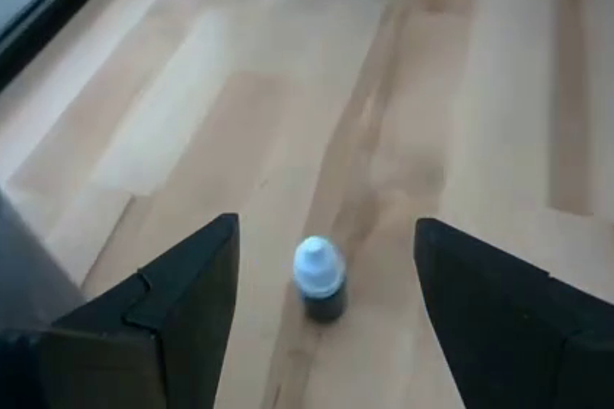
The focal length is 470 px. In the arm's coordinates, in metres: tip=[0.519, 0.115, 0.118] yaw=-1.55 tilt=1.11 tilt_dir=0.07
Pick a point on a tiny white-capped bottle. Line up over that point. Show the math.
Tiny white-capped bottle: pixel (320, 279)
Spot straight below the gripper: (339, 372)
Error right in the picture ~ -0.005 m
Error up in the picture ~ 0.018 m
Picture right, in the arm's axes = (cos(yaw), sin(yaw)) = (cos(-1.55), sin(-1.55)) = (0.021, -1.000)
Picture up, in the arm's axes = (-sin(yaw), cos(yaw)) = (1.000, 0.021)
Move = error right * picture right + error up * picture up = -0.005 * (0.021, -1.000) + 0.018 * (1.000, 0.021) = (0.018, 0.005) m
New position = tip + move = (0.519, 0.115) + (0.018, 0.005) = (0.537, 0.120) m
Length of the move = sqrt(0.018**2 + 0.005**2) = 0.019 m
Lined up before moving (within 0.02 m)? 0.019 < 0.02, so yes
